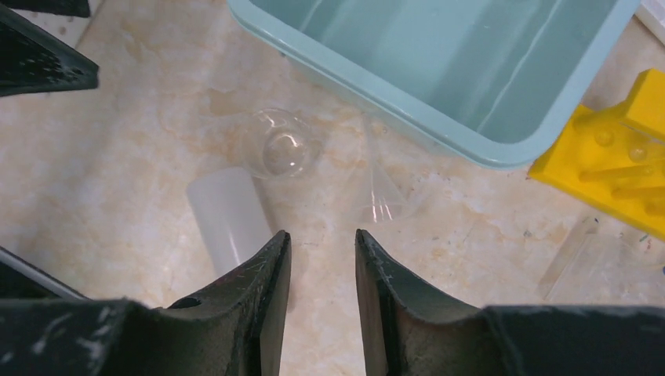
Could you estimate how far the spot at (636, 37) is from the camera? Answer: around 0.318 metres
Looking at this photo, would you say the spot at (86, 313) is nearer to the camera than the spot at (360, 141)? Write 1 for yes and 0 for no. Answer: 1
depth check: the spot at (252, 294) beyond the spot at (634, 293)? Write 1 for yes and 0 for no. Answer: 0
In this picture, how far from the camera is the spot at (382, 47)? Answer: around 0.333 metres
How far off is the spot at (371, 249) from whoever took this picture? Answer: around 0.116 metres
